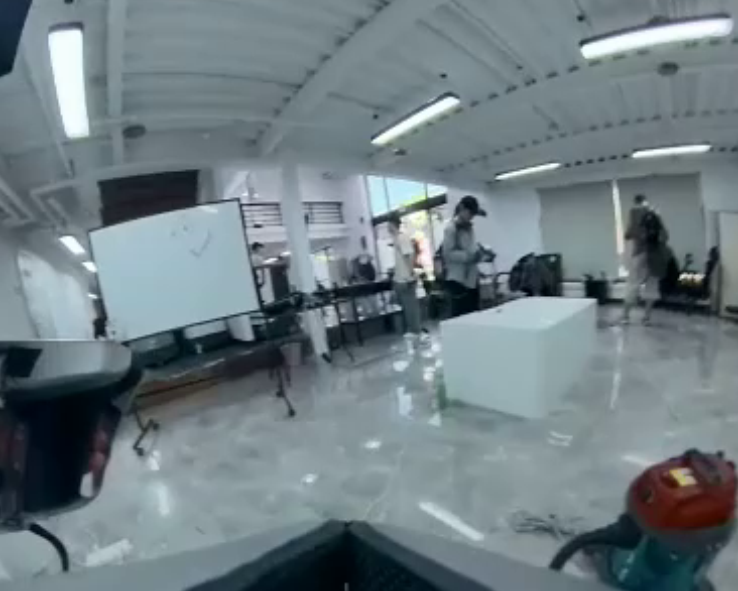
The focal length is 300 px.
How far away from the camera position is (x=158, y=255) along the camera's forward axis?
1964 millimetres

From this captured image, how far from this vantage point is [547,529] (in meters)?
0.76

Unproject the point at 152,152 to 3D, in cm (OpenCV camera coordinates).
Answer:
(-226.5, -166.7, 284.4)

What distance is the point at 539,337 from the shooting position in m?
1.51

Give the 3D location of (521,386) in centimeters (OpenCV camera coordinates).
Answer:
(88.9, 48.9, 161.0)

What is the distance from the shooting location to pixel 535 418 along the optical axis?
156.5 centimetres

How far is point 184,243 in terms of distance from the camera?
2.05 metres

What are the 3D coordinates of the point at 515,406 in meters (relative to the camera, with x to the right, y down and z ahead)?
(0.887, 0.626, 1.643)

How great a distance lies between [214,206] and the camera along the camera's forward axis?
215.2cm

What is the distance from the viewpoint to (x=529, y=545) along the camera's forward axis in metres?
0.72

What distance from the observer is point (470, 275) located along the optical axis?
2.68 m

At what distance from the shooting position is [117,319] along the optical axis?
1.81 meters
